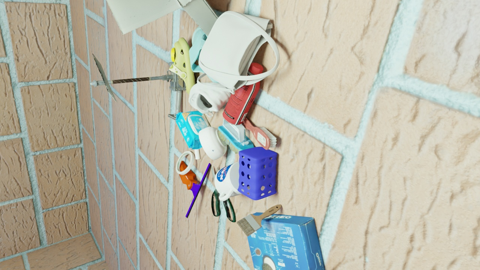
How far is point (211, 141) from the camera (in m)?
1.035
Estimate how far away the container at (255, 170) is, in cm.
91.7
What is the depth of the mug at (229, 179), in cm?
99.7
